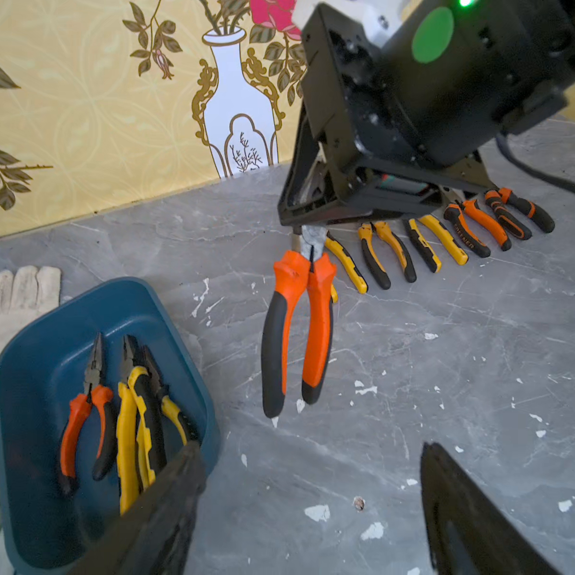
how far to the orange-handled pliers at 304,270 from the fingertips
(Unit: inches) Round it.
My estimate: 4 in.
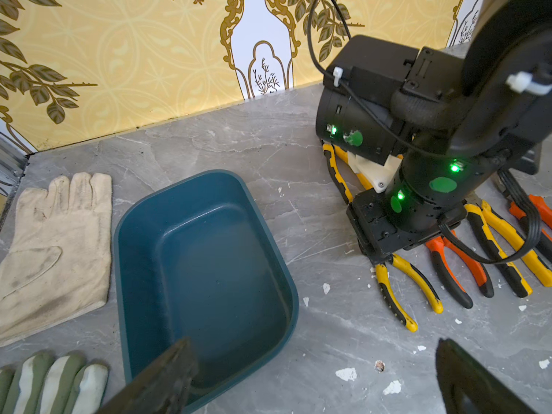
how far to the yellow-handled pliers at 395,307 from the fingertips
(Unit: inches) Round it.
My estimate: 9 in.
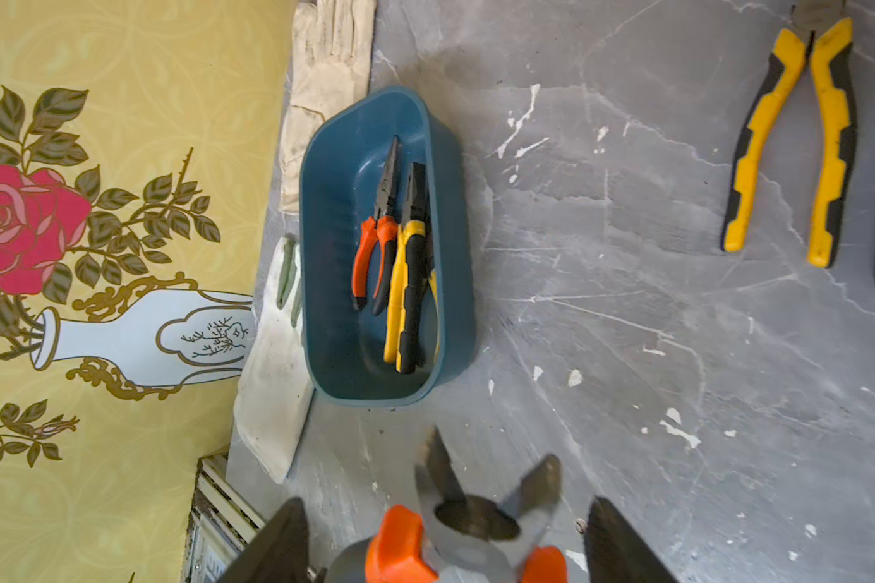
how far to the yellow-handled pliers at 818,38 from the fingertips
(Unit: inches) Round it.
My estimate: 12 in.
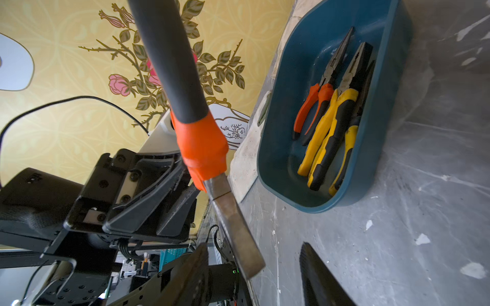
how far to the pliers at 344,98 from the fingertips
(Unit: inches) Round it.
My estimate: 8 in.
